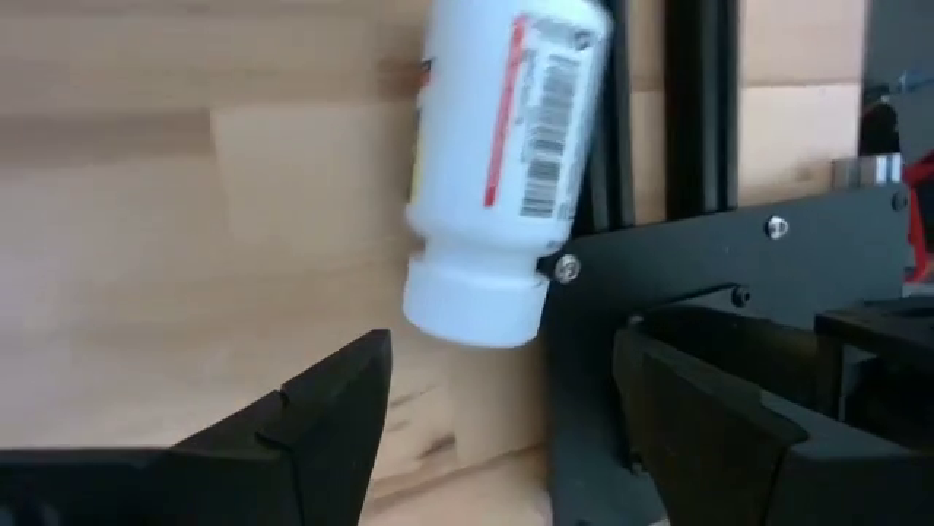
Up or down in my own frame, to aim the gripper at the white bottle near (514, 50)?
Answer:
up
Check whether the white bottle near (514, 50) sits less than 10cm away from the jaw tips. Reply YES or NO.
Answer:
YES
